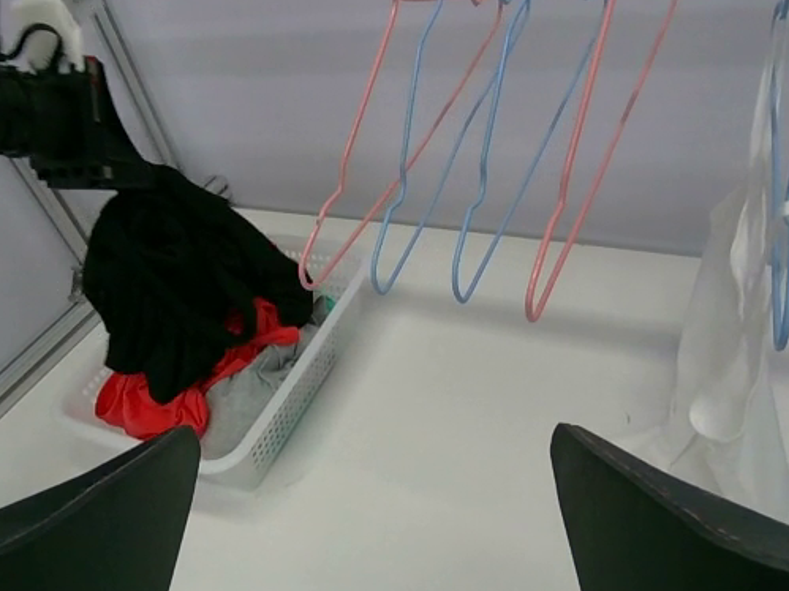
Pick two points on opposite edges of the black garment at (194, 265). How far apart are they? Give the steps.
Actual size ≈ 18.1 cm
Edge pixels: (102, 317), (257, 230)
Size in the image = √((257 - 102)² + (317 - 230)²) = 178 px
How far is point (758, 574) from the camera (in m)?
0.070
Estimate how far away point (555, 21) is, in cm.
69.9
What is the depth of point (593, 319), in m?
0.753
